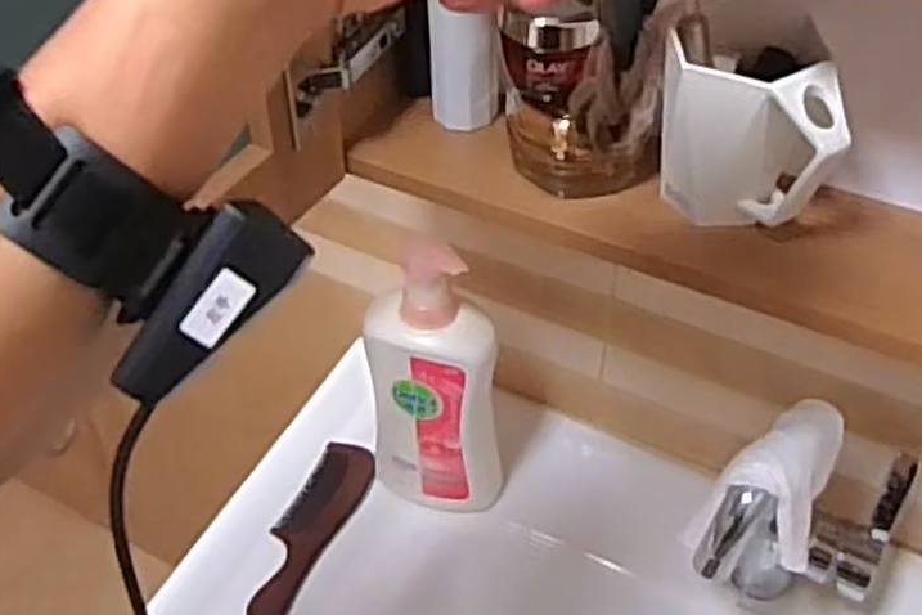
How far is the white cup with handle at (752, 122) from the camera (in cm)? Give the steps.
Edges: (701, 12), (701, 227)
Actual size ≈ 11.7 cm
Size in the image = 227 - 12 = 215 px
Focal length ≈ 1000 px
Depth = focal length * actual size / size in the image = 1000 * 11.7 / 215 = 54.4 cm
